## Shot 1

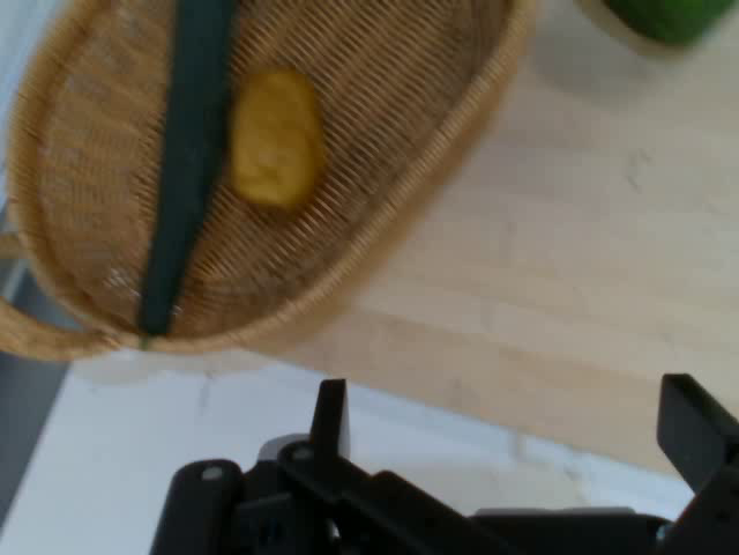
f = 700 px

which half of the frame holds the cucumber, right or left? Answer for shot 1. left
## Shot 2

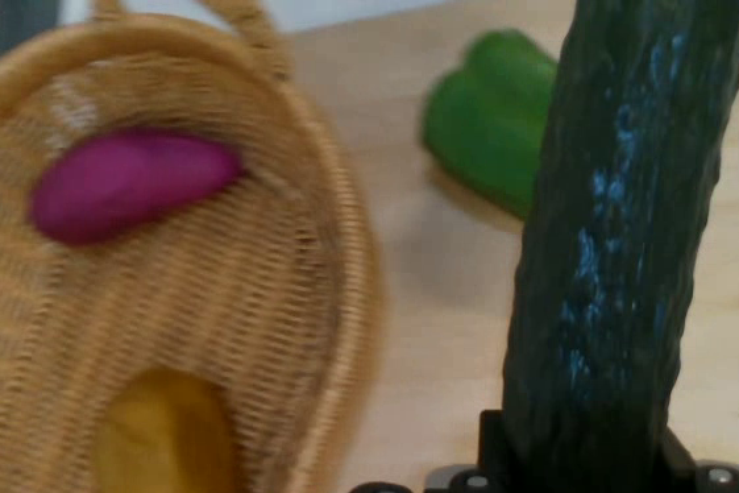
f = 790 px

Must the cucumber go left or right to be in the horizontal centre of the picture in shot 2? left
